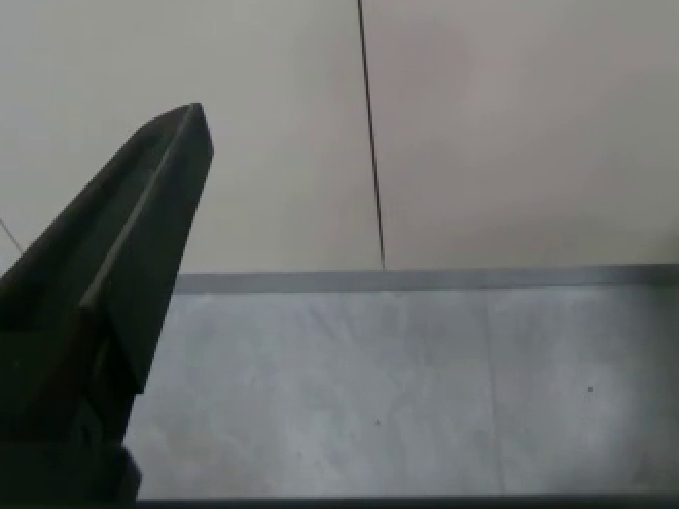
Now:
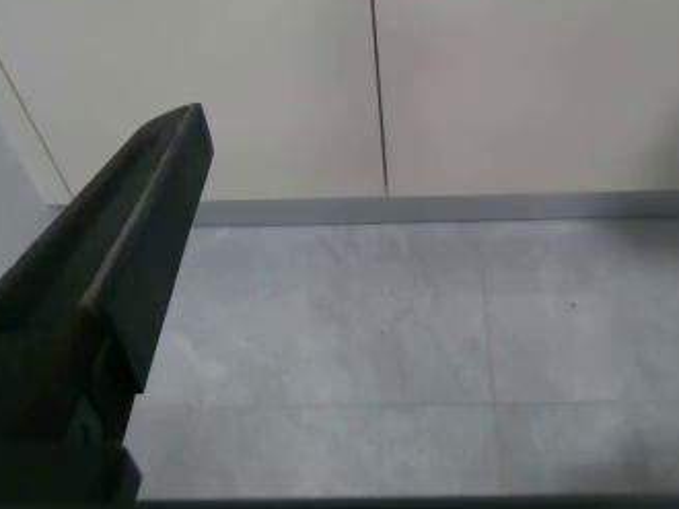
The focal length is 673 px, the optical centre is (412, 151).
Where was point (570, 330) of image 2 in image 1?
[589, 422]
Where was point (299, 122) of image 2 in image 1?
[284, 197]
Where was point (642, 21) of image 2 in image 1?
[677, 91]
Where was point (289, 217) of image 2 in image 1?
[276, 284]
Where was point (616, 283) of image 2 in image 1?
[638, 364]
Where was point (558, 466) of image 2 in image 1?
out of view
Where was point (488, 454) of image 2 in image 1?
out of view
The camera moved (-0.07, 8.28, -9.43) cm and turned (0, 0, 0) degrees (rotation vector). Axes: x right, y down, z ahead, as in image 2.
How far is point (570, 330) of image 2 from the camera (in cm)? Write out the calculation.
Match in image 1: (589, 422)
Lens distortion: small
Corrected for the turn = (589, 422) rotated by (0, 0, 0) degrees = (589, 422)
Shift in y = 422 - 330 = 92 px
Pixels from centre = 422 - 151 = 271 px
Depth = (focal length * move down - pixels from centre * move ahead) / shift = (673 * 8.28 - 271 * (-9.43)) / 92 = (5572.44 - (-2555.53)) / 92 = 8127.97 / 92 = 88.3 cm
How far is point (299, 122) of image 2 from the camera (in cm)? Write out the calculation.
Match in image 1: (284, 197)
Lens distortion: small
Corrected for the turn = (284, 197) rotated by (0, 0, 0) degrees = (284, 197)
Shift in y = 197 - 122 = 75 px
Pixels from centre = 197 - 151 = 46 px
Depth = (focal length * move down - pixels from centre * move ahead) / shift = (673 * 8.28 - 46 * (-9.43)) / 75 = (5572.44 - (-433.78)) / 75 = 6006.22 / 75 = 80.1 cm
